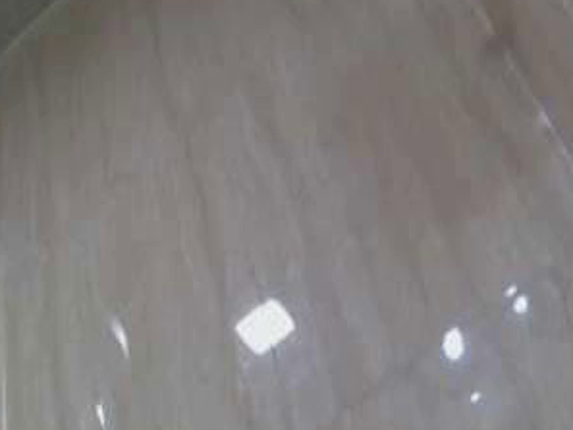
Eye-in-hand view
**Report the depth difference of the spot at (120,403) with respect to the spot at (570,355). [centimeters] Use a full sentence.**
Behind the spot at (570,355), at a greater camera distance, sits the spot at (120,403), by 29 cm.

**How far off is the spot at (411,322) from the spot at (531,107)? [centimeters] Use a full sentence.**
The spot at (531,107) and the spot at (411,322) sit about 31 cm from each other.

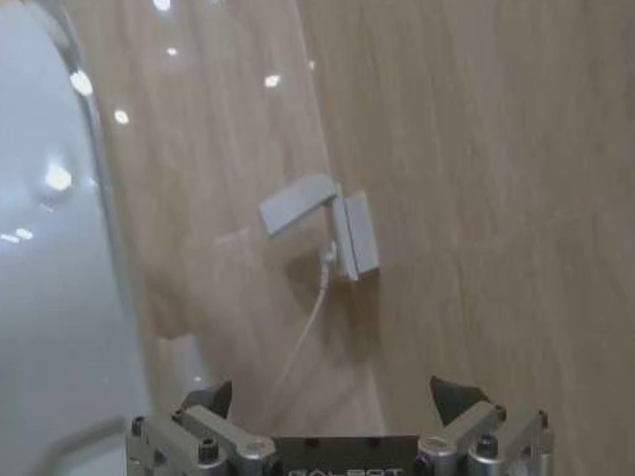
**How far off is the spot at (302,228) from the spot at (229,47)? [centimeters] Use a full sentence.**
The spot at (229,47) and the spot at (302,228) sit about 28 cm from each other.

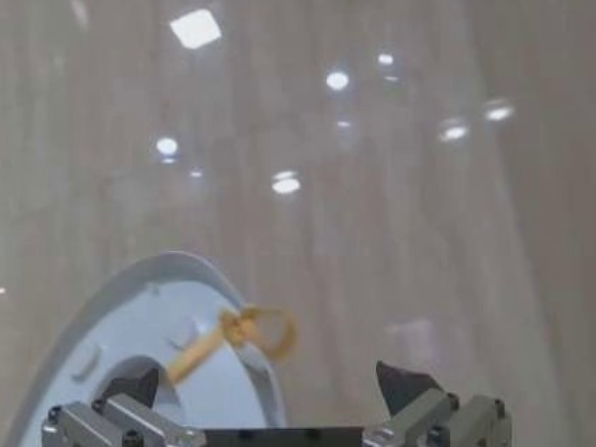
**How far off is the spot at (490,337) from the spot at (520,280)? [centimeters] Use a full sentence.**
The spot at (520,280) and the spot at (490,337) sit about 7 cm from each other.

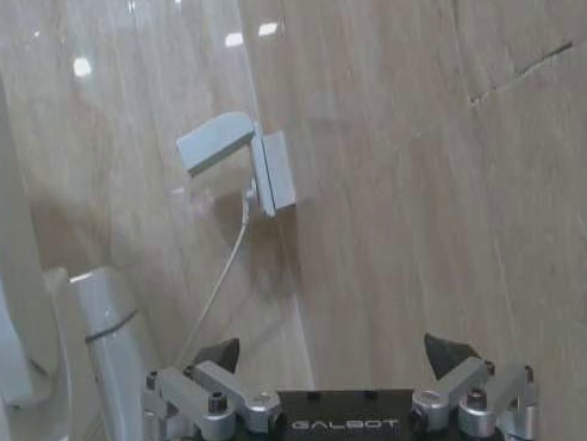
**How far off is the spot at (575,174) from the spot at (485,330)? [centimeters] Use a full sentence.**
The spot at (485,330) and the spot at (575,174) sit about 10 cm from each other.

